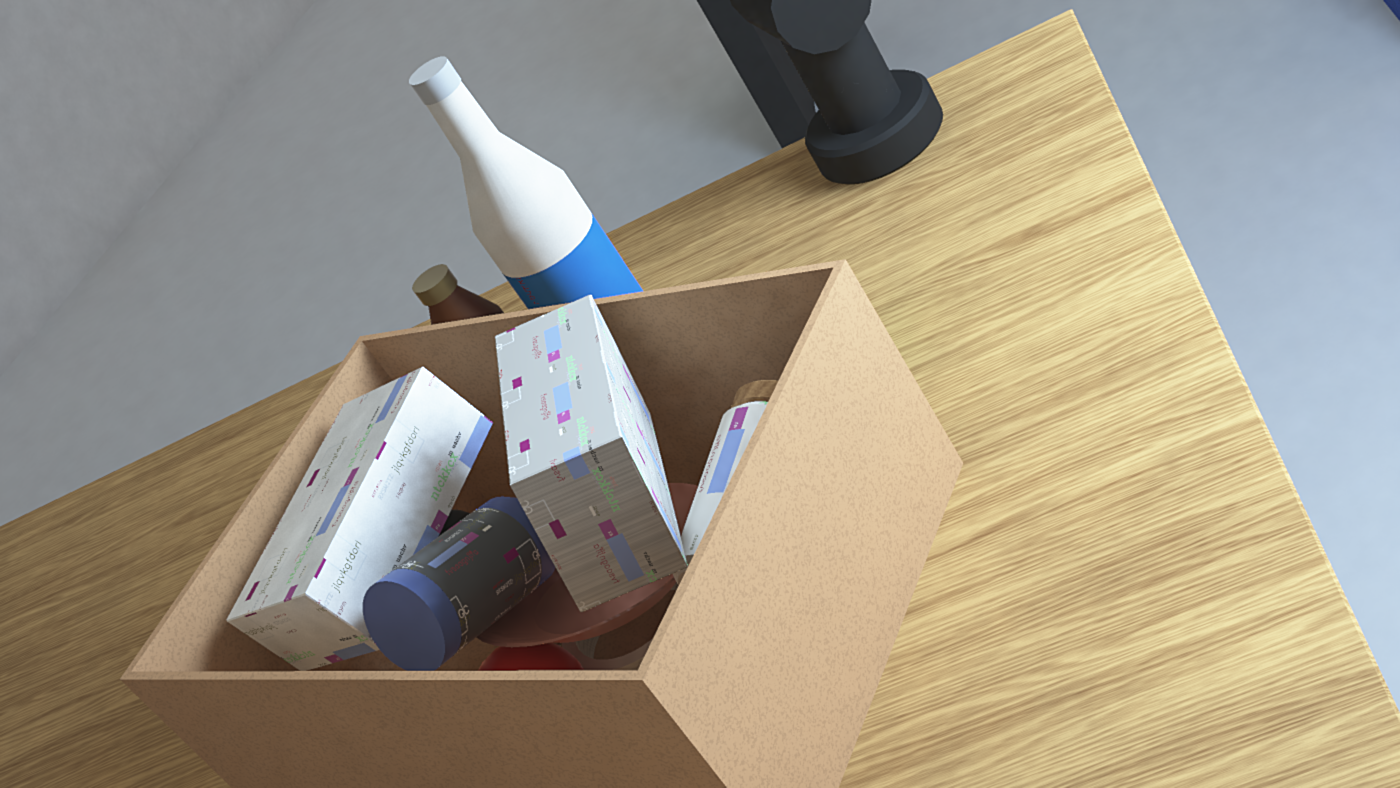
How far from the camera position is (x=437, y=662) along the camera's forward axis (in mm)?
1052

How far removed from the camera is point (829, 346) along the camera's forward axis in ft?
3.344

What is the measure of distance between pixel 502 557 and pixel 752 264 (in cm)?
43.0

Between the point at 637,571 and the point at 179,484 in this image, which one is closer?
the point at 637,571

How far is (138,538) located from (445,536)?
0.617 m

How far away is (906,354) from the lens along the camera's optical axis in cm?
124.4

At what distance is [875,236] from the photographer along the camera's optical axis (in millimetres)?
1373

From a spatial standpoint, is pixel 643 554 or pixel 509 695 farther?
pixel 643 554

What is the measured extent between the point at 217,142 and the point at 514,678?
4.109 metres

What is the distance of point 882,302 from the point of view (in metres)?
1.304

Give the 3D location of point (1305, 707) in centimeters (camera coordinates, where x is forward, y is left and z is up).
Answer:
(87.7, -29.1, -15.0)

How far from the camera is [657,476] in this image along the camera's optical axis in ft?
3.430

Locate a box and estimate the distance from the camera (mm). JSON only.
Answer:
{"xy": [359, 517], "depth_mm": 1098}

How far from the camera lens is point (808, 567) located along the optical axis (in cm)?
98.2

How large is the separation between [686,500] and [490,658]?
0.159 metres

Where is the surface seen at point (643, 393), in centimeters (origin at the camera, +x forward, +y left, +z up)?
(119.3, 3.7, 0.0)

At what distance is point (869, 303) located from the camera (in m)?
1.059

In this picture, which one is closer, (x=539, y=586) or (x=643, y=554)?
(x=643, y=554)
